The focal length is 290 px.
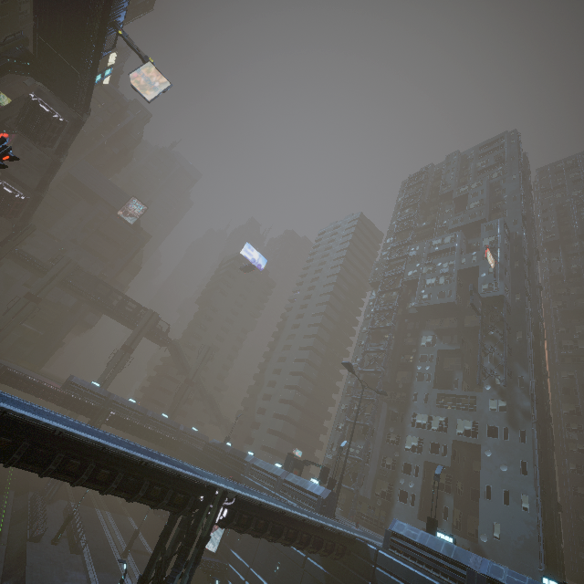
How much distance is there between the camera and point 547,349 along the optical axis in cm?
5747

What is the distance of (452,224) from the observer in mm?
54219

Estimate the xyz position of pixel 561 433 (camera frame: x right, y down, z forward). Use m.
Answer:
(45.28, 23.83, 49.03)

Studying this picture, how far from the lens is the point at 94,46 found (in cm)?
2689

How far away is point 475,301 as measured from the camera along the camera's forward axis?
3756cm

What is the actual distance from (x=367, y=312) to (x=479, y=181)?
3308 centimetres

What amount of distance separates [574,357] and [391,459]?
4147cm

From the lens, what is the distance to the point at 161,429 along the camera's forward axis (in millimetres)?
46031

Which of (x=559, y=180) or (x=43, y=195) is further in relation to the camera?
(x=559, y=180)

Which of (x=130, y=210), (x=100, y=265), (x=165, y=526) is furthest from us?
(x=130, y=210)

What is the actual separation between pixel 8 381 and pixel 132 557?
25.8 m

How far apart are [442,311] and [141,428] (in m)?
49.3

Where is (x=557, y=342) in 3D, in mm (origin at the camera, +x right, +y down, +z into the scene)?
(49618, 9447, 54469)

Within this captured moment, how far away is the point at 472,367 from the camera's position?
42250 mm

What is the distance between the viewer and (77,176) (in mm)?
68312

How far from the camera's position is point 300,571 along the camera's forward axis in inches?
930

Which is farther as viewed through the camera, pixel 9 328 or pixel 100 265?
pixel 100 265

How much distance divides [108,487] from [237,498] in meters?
6.89

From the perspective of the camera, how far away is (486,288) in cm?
3988

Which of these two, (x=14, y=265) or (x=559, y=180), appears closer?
(x=14, y=265)

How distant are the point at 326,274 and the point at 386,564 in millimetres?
61934

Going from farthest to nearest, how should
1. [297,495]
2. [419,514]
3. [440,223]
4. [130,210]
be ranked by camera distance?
[130,210], [440,223], [419,514], [297,495]

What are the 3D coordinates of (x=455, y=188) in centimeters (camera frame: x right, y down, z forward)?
(3420, -2162, 6097)
